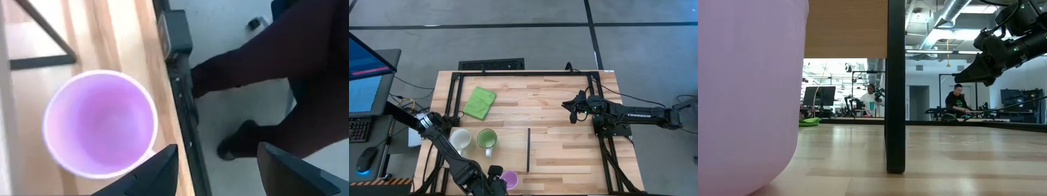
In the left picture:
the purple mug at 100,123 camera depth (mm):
251
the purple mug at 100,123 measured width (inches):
3
